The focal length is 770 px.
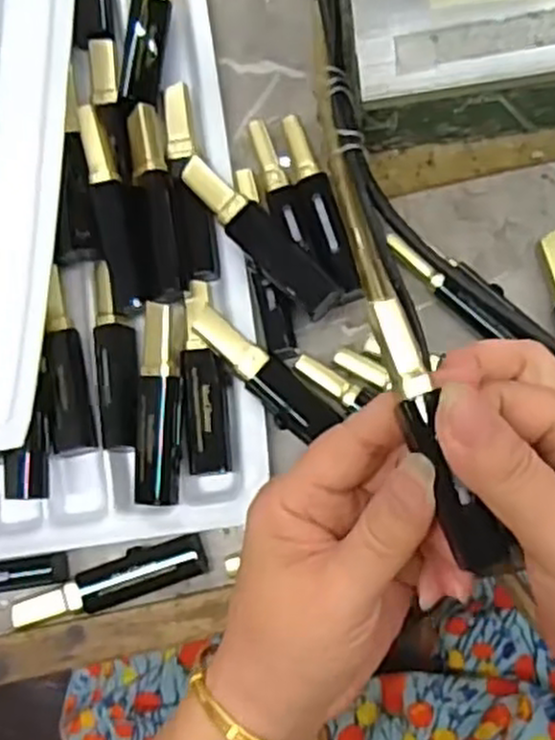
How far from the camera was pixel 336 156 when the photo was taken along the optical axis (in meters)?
0.334

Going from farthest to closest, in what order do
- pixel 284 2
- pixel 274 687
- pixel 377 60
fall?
1. pixel 284 2
2. pixel 377 60
3. pixel 274 687

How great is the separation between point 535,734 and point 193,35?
0.350 meters

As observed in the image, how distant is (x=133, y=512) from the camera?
0.328 m

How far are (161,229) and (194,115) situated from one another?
0.062 m

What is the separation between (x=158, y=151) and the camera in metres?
0.346

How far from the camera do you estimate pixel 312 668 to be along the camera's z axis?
237mm

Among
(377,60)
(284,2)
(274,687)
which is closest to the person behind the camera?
(274,687)

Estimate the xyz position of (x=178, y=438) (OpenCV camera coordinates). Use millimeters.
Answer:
(-41, 29, 320)

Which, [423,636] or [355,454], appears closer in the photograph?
[355,454]

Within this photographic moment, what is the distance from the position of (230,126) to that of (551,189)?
0.475 feet

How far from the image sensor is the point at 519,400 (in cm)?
23.7

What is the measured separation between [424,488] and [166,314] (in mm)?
146

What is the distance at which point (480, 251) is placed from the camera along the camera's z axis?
33.4 cm

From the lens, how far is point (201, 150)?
35.3 cm

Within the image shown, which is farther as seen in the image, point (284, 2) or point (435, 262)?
point (284, 2)

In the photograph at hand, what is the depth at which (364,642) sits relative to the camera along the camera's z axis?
0.795ft

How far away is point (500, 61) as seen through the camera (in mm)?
298

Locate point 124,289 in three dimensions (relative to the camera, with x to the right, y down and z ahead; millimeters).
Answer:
(-66, -34, 336)

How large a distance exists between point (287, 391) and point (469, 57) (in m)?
0.145

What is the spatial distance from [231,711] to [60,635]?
3.55 inches

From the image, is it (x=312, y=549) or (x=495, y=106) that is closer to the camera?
(x=312, y=549)

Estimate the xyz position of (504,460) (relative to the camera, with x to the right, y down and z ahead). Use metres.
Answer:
(0.062, 0.025, 0.208)
